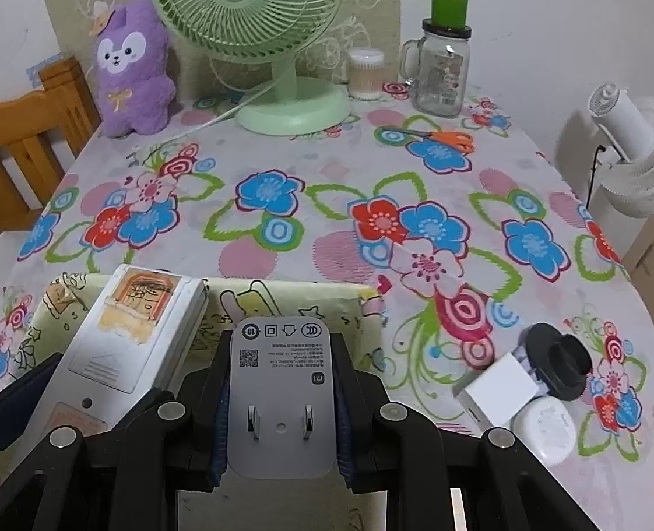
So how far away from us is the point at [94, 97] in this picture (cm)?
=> 50.3
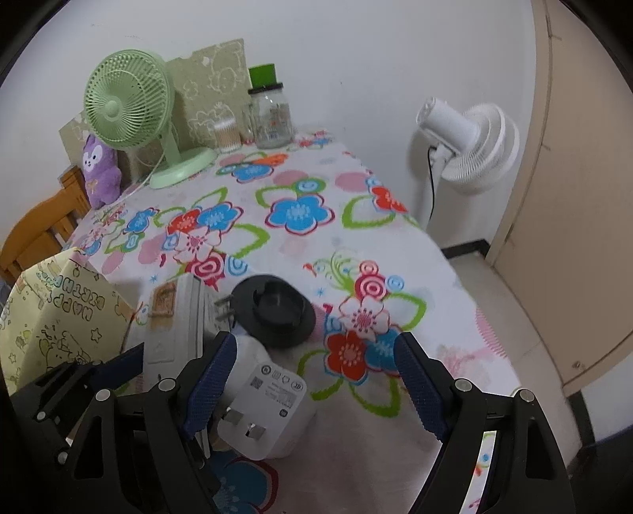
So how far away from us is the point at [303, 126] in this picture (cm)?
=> 56.2
